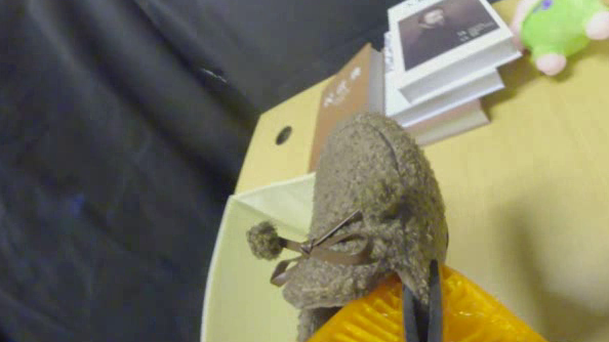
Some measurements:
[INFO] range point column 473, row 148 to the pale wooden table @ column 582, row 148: 15 centimetres
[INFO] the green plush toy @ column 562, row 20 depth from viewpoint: 29 centimetres
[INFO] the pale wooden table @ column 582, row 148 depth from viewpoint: 28 centimetres
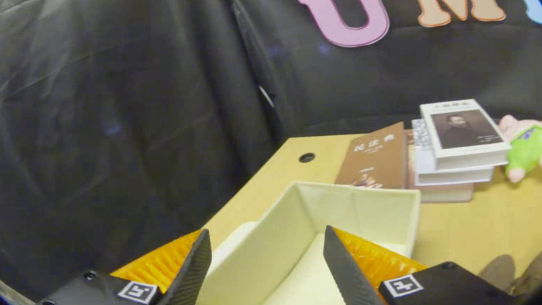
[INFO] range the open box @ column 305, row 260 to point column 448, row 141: 37 centimetres
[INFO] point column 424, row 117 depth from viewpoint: 48 centimetres
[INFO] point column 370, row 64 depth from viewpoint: 72 centimetres
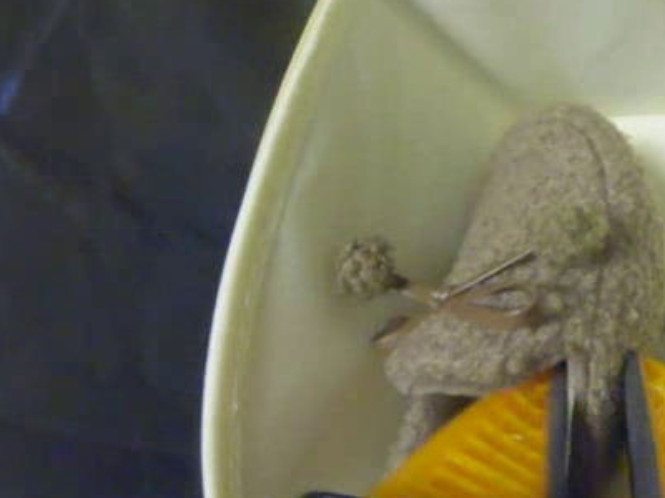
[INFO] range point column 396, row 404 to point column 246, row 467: 6 centimetres
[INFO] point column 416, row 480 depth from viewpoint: 9 centimetres
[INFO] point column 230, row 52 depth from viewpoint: 66 centimetres
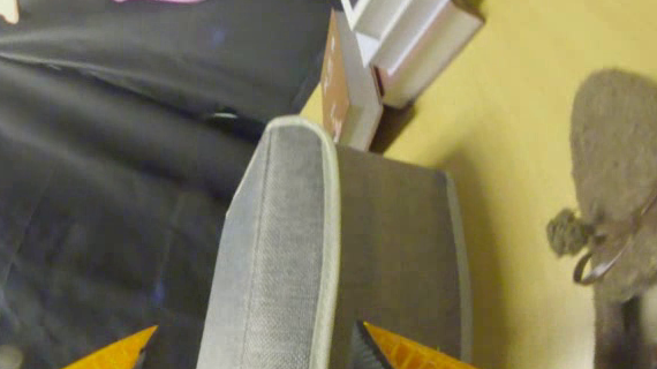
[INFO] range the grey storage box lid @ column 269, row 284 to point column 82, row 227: 80 centimetres
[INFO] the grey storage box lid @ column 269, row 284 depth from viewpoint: 20 centimetres
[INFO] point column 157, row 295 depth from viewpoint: 77 centimetres
